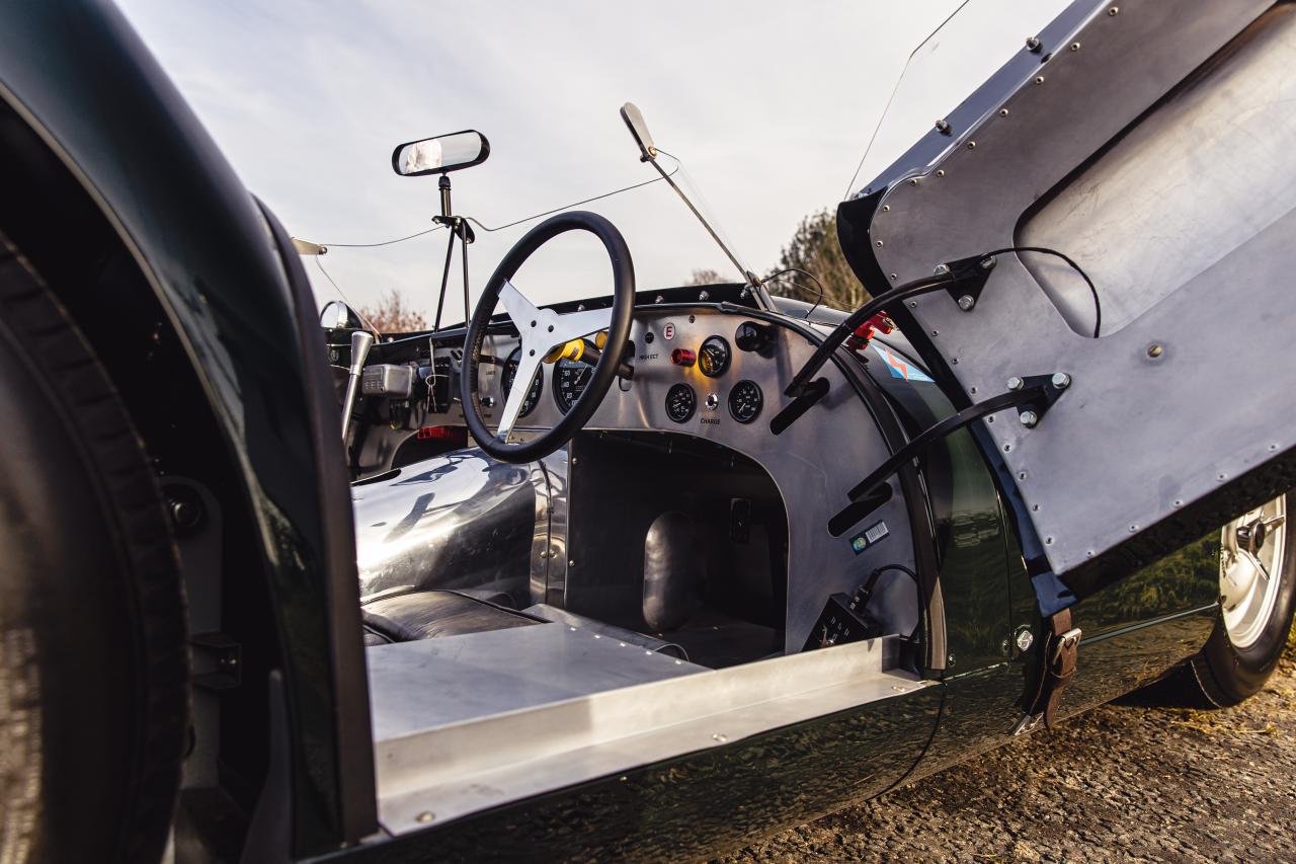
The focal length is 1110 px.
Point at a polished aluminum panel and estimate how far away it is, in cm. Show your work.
Location: (577, 725)
Edge pixels: (375, 740), (923, 683)
Size in the image = √((923 - 375)² + (740 - 683)²) = 551 px
True size ≈ 66.6 cm
Depth = focal length · true size / size in the image = 1110 · 66.6 / 551 = 134.2 cm
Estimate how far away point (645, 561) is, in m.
2.343
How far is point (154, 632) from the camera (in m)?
0.990
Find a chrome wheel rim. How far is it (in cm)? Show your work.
Location: (1252, 569)
Edge pixels: (1238, 646), (1267, 503)
Size in the image = √((1267 - 1238)² + (646 - 503)²) = 146 px
True size ≈ 30.8 cm
Depth = focal length · true size / size in the image = 1110 · 30.8 / 146 = 234.2 cm
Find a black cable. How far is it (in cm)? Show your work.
Location: (1073, 267)
Edge pixels: (1007, 246), (1102, 306)
Size in the image = √((1102 - 1007)² + (306 - 246)²) = 112 px
True size ≈ 14.4 cm
Depth = focal length · true size / size in the image = 1110 · 14.4 / 112 = 142.7 cm
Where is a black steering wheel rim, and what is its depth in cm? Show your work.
Location: (599, 369)
Edge pixels: (500, 460), (599, 216)
Size in the image = √((599 - 500)² + (460 - 216)²) = 263 px
True size ≈ 41.7 cm
Depth = focal length · true size / size in the image = 1110 · 41.7 / 263 = 176.0 cm
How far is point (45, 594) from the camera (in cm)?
94.6
